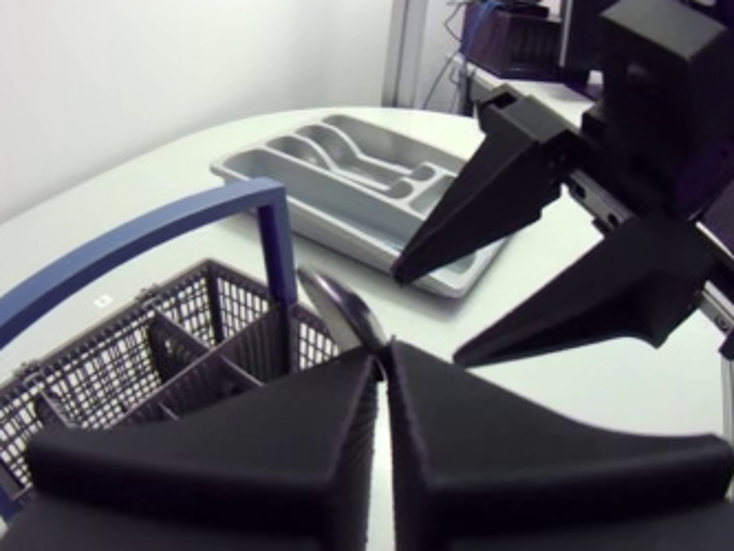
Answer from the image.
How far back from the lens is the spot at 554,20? about 1266 millimetres
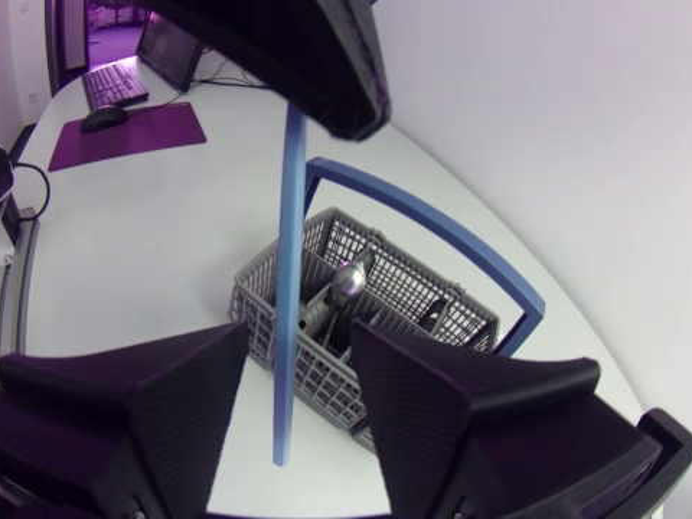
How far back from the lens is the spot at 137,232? about 400 millimetres
